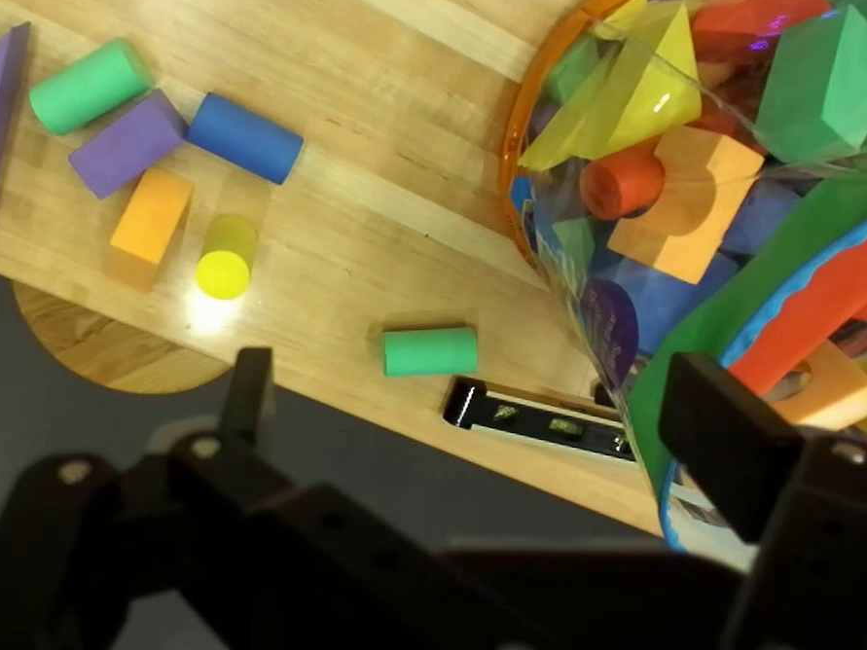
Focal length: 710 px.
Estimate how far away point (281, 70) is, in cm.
50.9
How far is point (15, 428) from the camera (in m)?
1.770
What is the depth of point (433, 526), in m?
1.918
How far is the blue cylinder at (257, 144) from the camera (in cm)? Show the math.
Real size ≈ 7.3 cm
Endpoints: (196, 114), (294, 163)
Size in the image = √((294 − 196)² + (163 − 114)²) = 110 px
Depth = focal length × real size / size in the image = 710 × 7.3 / 110 = 47.1 cm
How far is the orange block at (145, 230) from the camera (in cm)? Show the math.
Real size ≈ 9.0 cm
Endpoints: (122, 281), (172, 174)
Size in the image = √((172 − 122)² + (281 − 174)²) = 118 px
Depth = focal length × real size / size in the image = 710 × 9.0 / 118 = 54.2 cm
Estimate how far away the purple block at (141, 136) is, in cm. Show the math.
Real size ≈ 8.1 cm
Endpoints: (84, 181), (175, 110)
Size in the image = √((175 − 84)² + (181 − 110)²) = 115 px
Depth = focal length × real size / size in the image = 710 × 8.1 / 115 = 50.0 cm
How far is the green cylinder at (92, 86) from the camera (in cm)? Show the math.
Real size ≈ 7.9 cm
Endpoints: (38, 117), (140, 59)
Size in the image = √((140 − 38)² + (117 − 59)²) = 117 px
Depth = focal length × real size / size in the image = 710 × 7.9 / 117 = 47.9 cm
